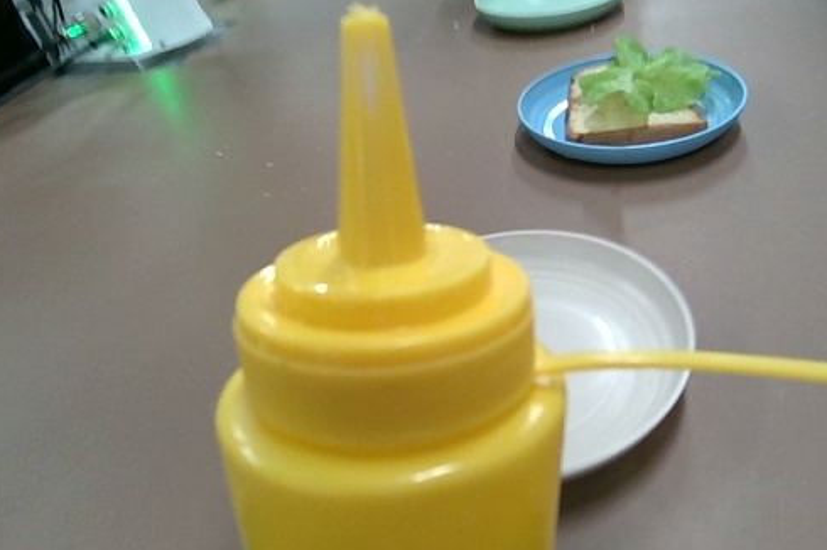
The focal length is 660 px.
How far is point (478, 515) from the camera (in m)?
0.082
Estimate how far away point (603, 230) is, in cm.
47.6
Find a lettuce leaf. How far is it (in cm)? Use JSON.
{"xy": [665, 81], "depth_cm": 57.3}
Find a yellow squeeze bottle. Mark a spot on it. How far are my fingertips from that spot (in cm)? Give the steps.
Where the fingertips would meet: at (436, 549), depth ≈ 16.4 cm
Yellow squeeze bottle: at (392, 419), depth ≈ 7.9 cm
Forward = object depth − fingertip depth = 7.9 − 16.4 = -8.5 cm
Right of the fingertips ≈ 0.0 cm
Down from the fingertips ≈ -4.7 cm
Distance = √(forward² + right² + down²) = √((-8.5)² + 0.0² + (-4.7)²) = 9.7 cm
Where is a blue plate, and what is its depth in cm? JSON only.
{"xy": [540, 105], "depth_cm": 62.8}
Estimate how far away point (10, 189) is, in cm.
70.1
